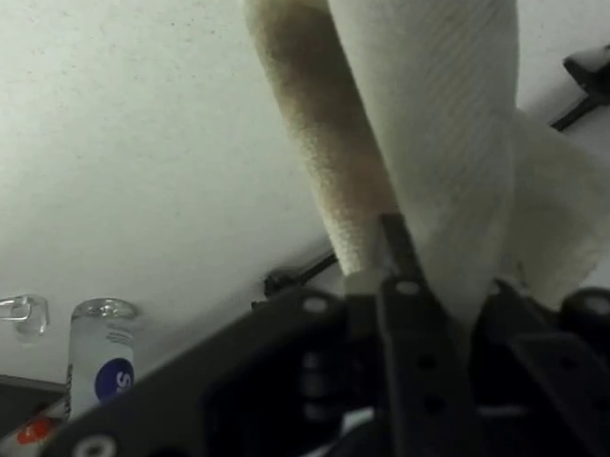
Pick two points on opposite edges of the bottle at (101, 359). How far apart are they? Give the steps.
Real span: about 7.1 cm
Edge pixels: (68, 357), (132, 362)
Span in the image = sqrt((132 - 68)^2 + (362 - 357)^2) = 64 px
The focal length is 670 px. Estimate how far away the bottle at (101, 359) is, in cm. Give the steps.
Distance from the camera = focal length * real span / span in the image = 670 * 7.1 / 64 = 74.3 cm
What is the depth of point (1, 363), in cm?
90.9
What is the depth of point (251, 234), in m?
0.725
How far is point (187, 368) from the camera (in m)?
0.103
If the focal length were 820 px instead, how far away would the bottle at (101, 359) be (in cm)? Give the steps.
Distance from the camera = focal length * real span / span in the image = 820 * 7.1 / 64 = 91.0 cm
